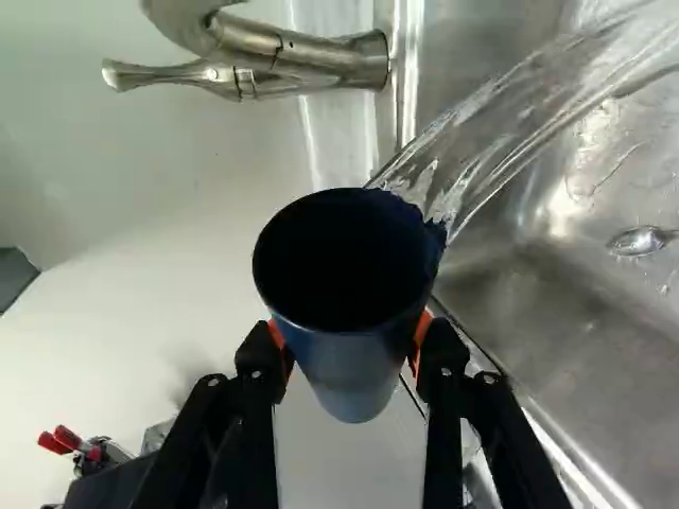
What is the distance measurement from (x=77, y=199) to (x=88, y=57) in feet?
0.575

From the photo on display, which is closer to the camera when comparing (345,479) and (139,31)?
(139,31)

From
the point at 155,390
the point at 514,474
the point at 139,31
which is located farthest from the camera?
the point at 155,390

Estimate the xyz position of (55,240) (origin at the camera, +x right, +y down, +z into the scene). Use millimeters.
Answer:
(-415, -34, 348)

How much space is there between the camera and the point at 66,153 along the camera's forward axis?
1.004ft

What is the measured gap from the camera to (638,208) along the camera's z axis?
0.905 ft

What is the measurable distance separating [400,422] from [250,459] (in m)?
0.401

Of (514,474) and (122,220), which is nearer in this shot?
(514,474)

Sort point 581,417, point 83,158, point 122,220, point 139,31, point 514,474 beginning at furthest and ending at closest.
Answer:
point 122,220 > point 83,158 > point 139,31 > point 581,417 > point 514,474

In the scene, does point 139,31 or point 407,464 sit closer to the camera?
point 139,31

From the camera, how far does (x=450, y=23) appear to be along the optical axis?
0.792ft

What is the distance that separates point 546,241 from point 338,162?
33.3 cm

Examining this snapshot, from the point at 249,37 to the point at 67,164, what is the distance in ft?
1.058

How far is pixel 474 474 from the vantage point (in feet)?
1.183

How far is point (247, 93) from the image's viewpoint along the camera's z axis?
255 mm

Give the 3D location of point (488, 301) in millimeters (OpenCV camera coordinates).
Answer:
(174, 47, 317)

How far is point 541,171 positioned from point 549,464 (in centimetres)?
37.8

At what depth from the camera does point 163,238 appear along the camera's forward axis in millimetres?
401

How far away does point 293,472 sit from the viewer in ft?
1.225

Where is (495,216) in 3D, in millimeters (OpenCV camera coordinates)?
(223, -72, 385)

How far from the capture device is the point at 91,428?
55.1 centimetres

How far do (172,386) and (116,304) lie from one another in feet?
0.812

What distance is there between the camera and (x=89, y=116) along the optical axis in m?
0.297
